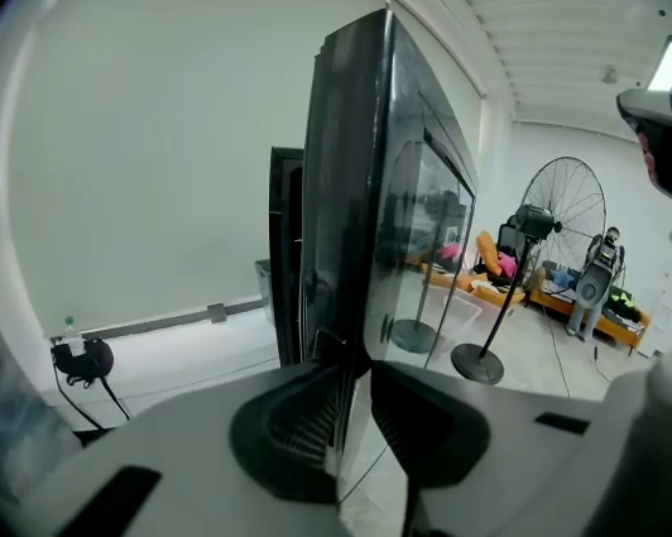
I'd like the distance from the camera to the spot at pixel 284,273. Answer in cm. Its depth is about 33.8 centimetres.
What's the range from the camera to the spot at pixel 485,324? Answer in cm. Somewhere near 132.9 centimetres.
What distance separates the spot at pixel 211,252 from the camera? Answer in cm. 71.4 centimetres from the camera.
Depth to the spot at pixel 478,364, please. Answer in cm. 97.2 centimetres.
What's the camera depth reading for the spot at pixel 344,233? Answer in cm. Around 8.8 centimetres.
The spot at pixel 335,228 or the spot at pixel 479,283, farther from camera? Looks like the spot at pixel 479,283.
